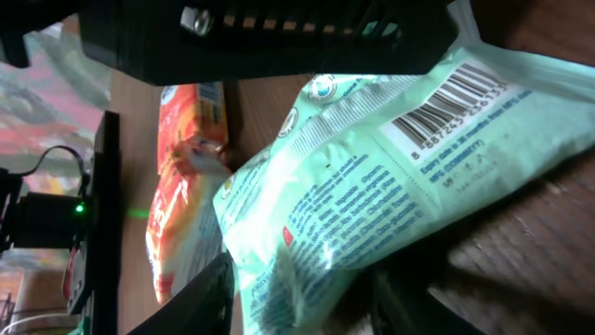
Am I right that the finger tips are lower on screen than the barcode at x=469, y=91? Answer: yes
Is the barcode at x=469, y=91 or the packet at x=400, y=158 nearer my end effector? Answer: packet
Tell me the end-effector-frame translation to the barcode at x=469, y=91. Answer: right 4.4 cm, up 5.7 cm, forward 0.5 cm
